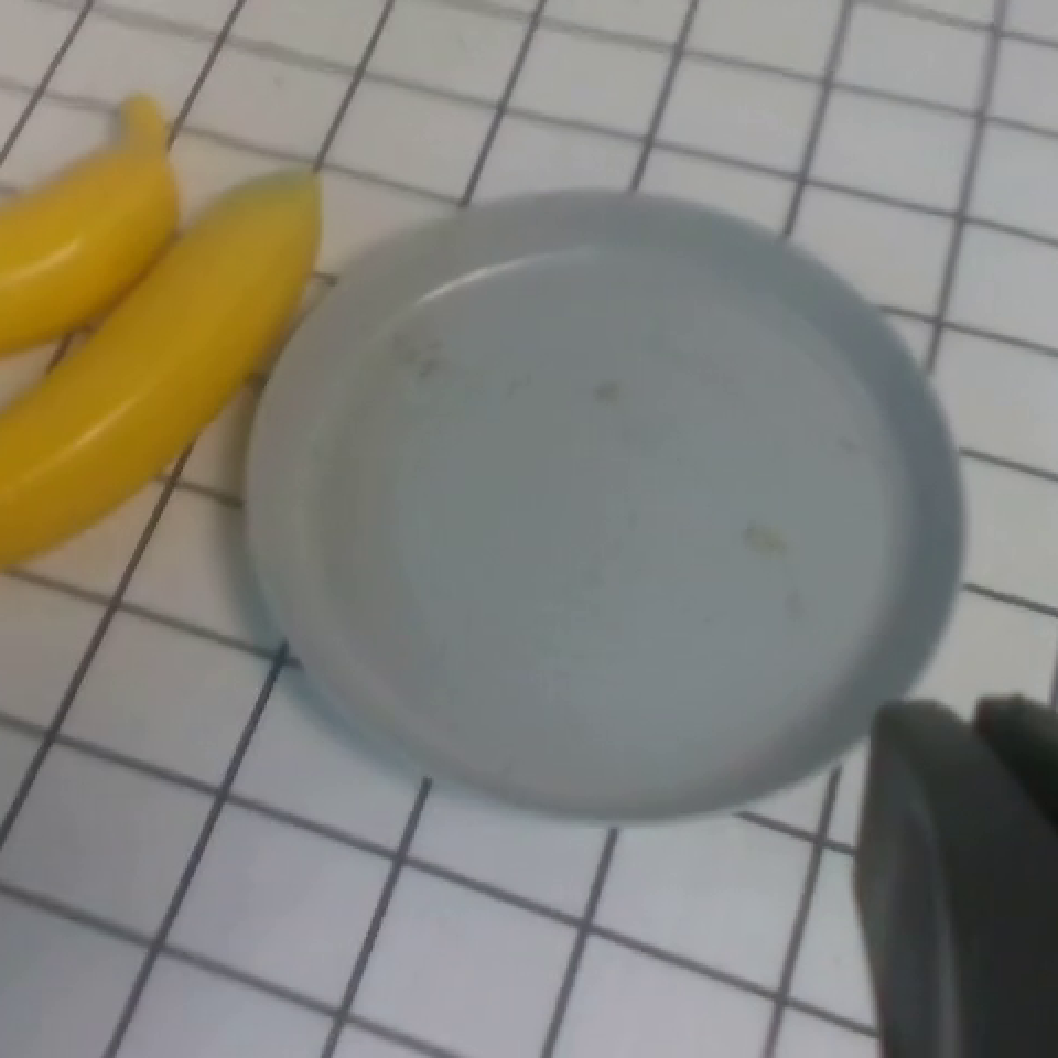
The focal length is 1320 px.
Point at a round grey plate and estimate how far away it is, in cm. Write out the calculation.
Position in the image: (605, 486)
Endpoints: (250, 506), (959, 506)
Apparent span = 959 - 250 = 709 px
Actual span ~ 17.9 cm
Depth = focal length * actual span / apparent span = 1320 * 17.9 / 709 = 33.3 cm
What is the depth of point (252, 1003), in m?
0.308
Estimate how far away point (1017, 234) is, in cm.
38.4
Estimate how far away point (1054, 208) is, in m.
0.387
